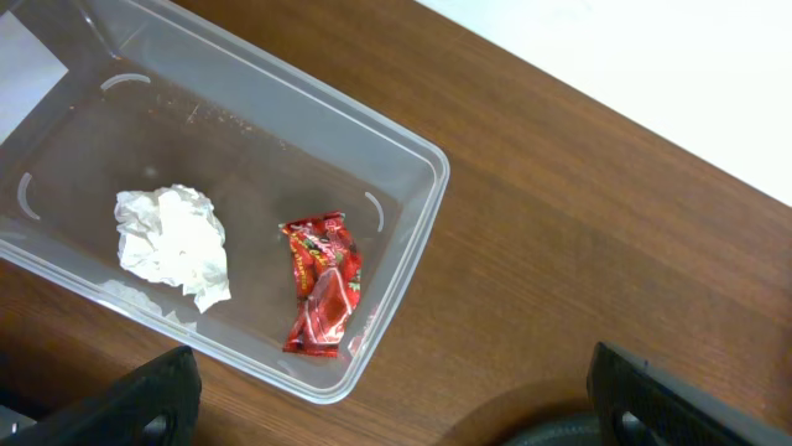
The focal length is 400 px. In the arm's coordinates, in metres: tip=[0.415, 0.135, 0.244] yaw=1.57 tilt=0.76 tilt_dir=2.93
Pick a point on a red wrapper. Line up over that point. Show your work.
Red wrapper: pixel (326, 255)
Spot straight below the gripper: (338, 347)
Offset right in the image ≈ -0.013 m
Offset up in the image ≈ 0.071 m
Image right, in the arm's axes = (cos(yaw), sin(yaw)) = (cos(1.57), sin(1.57)) = (0.001, 1.000)
Image up, in the arm's axes = (-sin(yaw), cos(yaw)) = (-1.000, 0.001)
Move = offset right × image right + offset up × image up = -0.013 × (0.001, 1.000) + 0.071 × (-1.000, 0.001) = (-0.071, -0.013) m
Goal = tip + move = (0.415, 0.135) + (-0.071, -0.013) = (0.344, 0.122) m
Distance to move = √((-0.071)² + (-0.013)²) = 0.072 m
Lined up before moving (within 0.02 m)? 0.072 ≥ 0.02, so no
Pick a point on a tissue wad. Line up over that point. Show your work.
Tissue wad: pixel (171, 252)
Spot straight below the gripper: (338, 347)
Offset right in the image ≈ -0.126 m
Offset up in the image ≈ 0.067 m
Image right, in the arm's axes = (cos(yaw), sin(yaw)) = (cos(1.57), sin(1.57)) = (0.001, 1.000)
Image up, in the arm's axes = (-sin(yaw), cos(yaw)) = (-1.000, 0.001)
Move = offset right × image right + offset up × image up = -0.126 × (0.001, 1.000) + 0.067 × (-1.000, 0.001) = (-0.067, -0.126) m
Goal = tip + move = (0.415, 0.135) + (-0.067, -0.126) = (0.348, 0.009) m
Distance to move = √((-0.067)² + (-0.126)²) = 0.143 m
Lined up before moving (within 0.02 m)? 0.143 ≥ 0.02, so no
